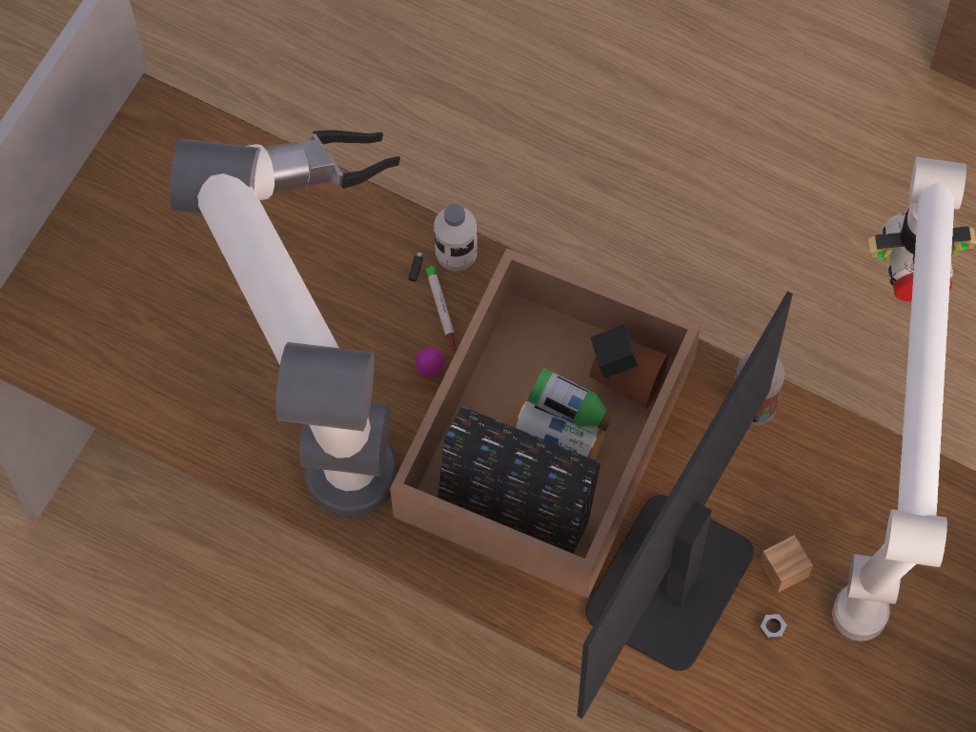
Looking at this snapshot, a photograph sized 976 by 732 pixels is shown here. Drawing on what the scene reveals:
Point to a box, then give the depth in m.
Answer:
[614, 351], 3.650 m

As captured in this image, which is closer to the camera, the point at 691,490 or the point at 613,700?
the point at 691,490

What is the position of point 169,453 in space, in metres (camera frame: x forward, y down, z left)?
(3.730, 0.125, 0.458)

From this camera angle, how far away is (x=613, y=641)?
10.908 ft

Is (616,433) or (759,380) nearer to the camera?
(759,380)

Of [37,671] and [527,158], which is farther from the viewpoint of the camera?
[527,158]

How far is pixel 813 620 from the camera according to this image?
3.624 m

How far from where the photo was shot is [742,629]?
3.620m

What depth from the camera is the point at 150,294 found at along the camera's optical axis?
382.6cm

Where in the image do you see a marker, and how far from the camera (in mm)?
[440,305], 3800 mm

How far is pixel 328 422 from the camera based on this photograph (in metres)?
3.262

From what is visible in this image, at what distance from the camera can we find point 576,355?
3.779 metres

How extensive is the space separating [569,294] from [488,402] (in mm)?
195

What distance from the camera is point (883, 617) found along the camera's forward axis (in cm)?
358.8

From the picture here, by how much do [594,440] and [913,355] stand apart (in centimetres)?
63.7

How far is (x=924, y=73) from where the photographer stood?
15.639 feet

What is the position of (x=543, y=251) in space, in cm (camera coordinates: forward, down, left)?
(463.5, -20.5, -10.0)

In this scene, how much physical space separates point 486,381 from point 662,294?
90.4cm

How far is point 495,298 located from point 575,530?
1.184ft
